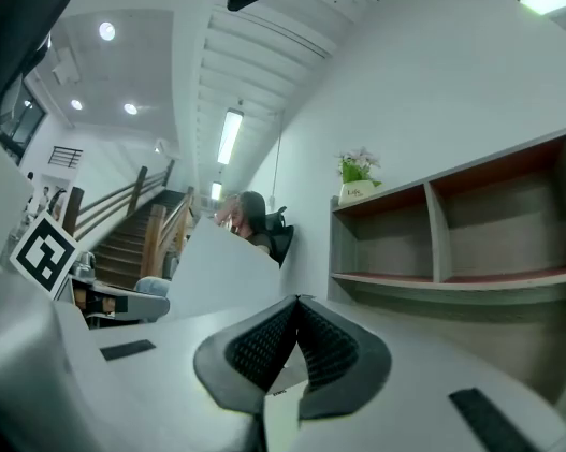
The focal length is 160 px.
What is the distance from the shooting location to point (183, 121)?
1851 mm

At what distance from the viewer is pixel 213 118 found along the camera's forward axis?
2.066 m

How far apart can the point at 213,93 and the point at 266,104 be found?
725 mm

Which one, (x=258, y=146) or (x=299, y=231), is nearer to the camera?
(x=299, y=231)

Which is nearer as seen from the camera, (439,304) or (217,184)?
(439,304)

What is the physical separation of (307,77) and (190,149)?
2221 millimetres

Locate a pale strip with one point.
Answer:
[280, 420]

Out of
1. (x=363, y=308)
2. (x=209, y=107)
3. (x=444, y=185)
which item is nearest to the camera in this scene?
(x=444, y=185)

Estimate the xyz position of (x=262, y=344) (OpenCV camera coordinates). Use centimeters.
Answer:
(-1.2, 6.3, 7.7)

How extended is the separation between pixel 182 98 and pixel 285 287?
2.324 metres

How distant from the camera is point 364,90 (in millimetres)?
606

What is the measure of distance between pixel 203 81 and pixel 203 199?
9.499 ft

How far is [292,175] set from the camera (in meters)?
1.238

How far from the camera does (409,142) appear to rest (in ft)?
1.308

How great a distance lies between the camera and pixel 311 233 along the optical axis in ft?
2.846

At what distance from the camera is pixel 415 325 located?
1.044 ft

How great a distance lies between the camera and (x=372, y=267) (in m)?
0.489

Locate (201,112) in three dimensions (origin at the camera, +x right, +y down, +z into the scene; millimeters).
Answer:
(-1231, -1624, 1933)
